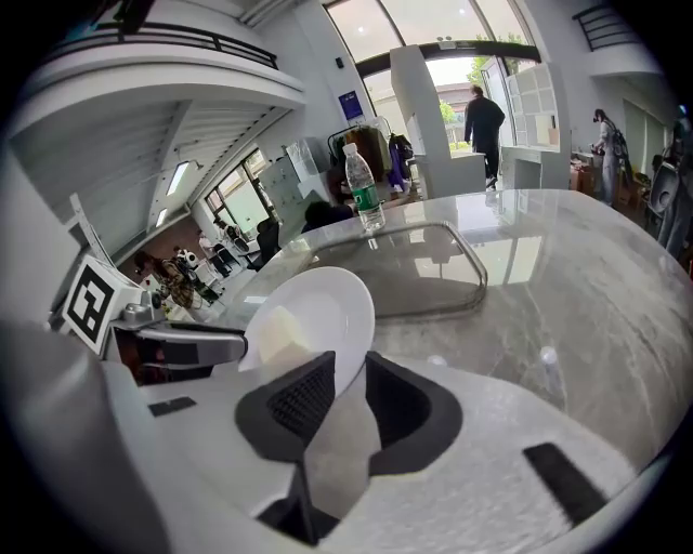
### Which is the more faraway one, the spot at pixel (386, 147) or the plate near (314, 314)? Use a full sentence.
In terms of distance to the camera, between the spot at pixel (386, 147) and the plate near (314, 314) the larger belongs to the spot at pixel (386, 147).

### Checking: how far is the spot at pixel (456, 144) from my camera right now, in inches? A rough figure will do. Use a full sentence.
The spot at pixel (456, 144) lies at roughly 92 inches from the camera.

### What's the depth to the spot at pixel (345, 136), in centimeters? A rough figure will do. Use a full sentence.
The range from the camera to the spot at pixel (345, 136) is 209 centimeters.

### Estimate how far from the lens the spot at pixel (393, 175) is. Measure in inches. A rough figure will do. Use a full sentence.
The range from the camera to the spot at pixel (393, 175) is 95 inches.

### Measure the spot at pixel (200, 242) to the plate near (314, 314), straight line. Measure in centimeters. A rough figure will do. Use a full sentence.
The spot at pixel (200, 242) and the plate near (314, 314) are 611 centimeters apart.

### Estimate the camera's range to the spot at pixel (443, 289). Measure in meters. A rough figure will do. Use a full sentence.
The spot at pixel (443, 289) sits 0.21 meters from the camera.

